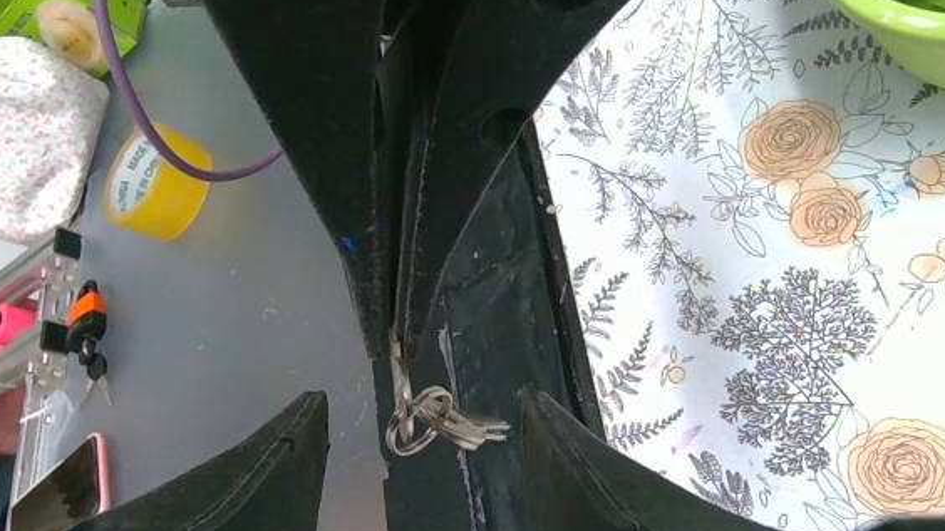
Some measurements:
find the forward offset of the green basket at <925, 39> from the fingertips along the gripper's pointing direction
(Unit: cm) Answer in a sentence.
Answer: Counting only the direction the gripper points, the green basket at <925, 39> is ahead of the jaw tips by 11.6 cm.
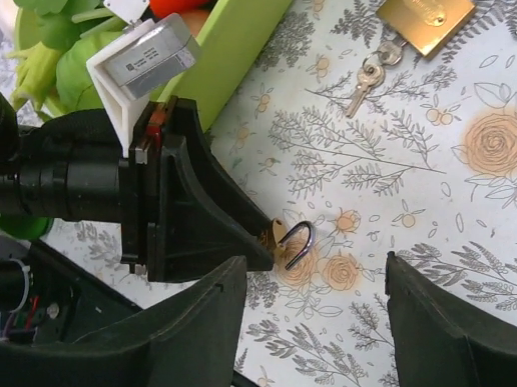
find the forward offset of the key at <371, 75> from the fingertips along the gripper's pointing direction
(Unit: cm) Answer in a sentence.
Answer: Counting only the direction the gripper points, the key at <371, 75> is ahead of the jaw tips by 19.4 cm.
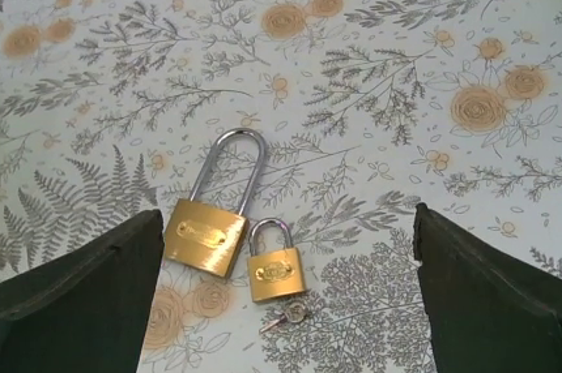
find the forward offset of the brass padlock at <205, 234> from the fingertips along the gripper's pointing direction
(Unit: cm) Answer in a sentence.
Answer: Counting only the direction the gripper points, the brass padlock at <205, 234> is ahead of the jaw tips by 11.0 cm.
